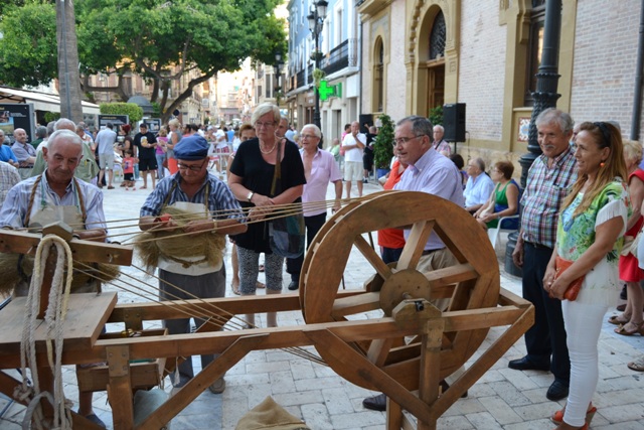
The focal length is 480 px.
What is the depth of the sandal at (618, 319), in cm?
409.7
